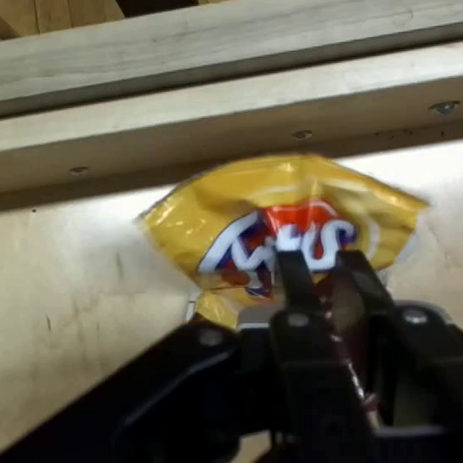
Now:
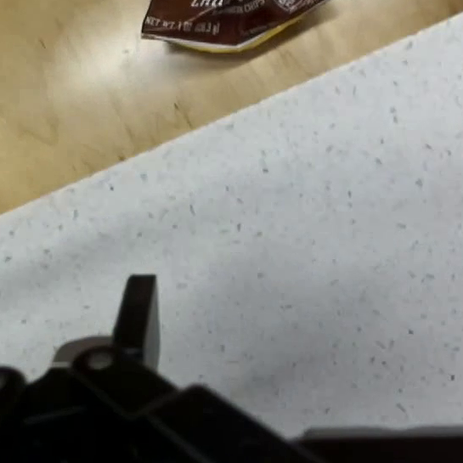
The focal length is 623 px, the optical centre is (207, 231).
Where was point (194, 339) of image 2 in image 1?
out of view
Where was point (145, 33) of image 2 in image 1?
hidden
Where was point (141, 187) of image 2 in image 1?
out of view
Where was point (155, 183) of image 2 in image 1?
out of view
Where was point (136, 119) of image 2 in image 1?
hidden
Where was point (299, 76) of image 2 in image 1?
hidden
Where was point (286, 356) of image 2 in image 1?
out of view
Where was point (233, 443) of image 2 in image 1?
on the gripper
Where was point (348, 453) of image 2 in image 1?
on the gripper
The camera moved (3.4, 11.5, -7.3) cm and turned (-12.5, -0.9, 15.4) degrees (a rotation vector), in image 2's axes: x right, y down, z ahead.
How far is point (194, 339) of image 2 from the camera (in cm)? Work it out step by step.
Same point in image 1: out of view, so can't triangulate
Estimated depth ≈ 24.9 cm
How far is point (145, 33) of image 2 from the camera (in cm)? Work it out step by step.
Same point in image 1: hidden, so can't triangulate
Estimated depth ≈ 36.4 cm
